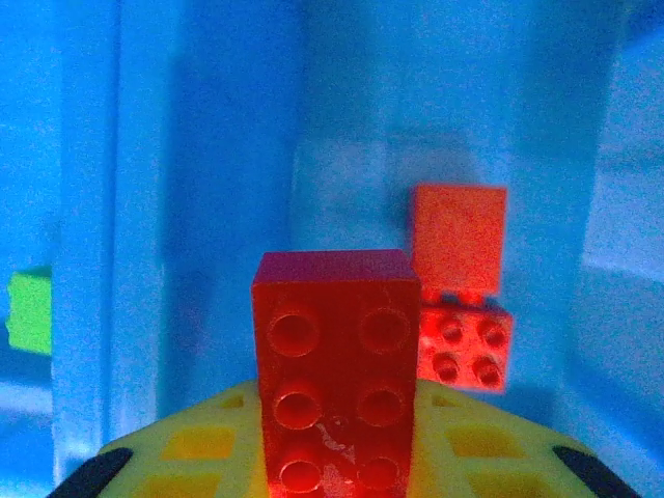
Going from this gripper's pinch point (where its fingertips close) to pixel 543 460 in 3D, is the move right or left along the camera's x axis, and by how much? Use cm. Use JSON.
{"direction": "right", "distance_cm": 2.9}

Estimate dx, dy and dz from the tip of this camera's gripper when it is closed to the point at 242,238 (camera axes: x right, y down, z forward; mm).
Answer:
(-28, -39, 25)

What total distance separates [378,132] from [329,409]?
126 millimetres

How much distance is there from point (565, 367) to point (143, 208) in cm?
17.9

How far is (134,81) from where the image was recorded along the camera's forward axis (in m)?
0.070

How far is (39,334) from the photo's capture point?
0.534ft

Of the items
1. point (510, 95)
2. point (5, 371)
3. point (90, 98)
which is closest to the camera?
point (90, 98)

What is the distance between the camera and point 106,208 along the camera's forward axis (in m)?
0.073

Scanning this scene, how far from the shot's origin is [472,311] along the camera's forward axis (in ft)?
0.527

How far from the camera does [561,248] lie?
0.562 feet

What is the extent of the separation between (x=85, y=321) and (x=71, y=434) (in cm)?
2.3

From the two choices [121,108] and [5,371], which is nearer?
[121,108]

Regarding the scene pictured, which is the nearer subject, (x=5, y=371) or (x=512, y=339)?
(x=512, y=339)

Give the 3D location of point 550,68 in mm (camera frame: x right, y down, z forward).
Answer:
(88, -75, 163)

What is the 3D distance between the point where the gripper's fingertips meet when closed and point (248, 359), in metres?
0.050

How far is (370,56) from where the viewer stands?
16.8cm

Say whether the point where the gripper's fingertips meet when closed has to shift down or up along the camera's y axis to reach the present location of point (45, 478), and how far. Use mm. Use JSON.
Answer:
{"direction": "down", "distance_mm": 49}

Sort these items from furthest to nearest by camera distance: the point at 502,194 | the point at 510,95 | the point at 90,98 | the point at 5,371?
the point at 5,371, the point at 510,95, the point at 502,194, the point at 90,98

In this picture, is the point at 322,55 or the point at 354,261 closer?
the point at 354,261

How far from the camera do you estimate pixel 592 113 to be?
0.537ft

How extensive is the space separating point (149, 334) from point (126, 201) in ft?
0.082

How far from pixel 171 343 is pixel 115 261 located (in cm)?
2.0

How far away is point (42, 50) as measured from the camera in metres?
0.180

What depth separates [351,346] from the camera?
75 mm

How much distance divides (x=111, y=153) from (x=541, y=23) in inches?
6.63

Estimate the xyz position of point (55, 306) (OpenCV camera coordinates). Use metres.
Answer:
(-0.052, 0.010, 0.076)

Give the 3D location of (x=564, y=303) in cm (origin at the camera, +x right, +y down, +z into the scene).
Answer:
(10.0, 2.2, 17.4)
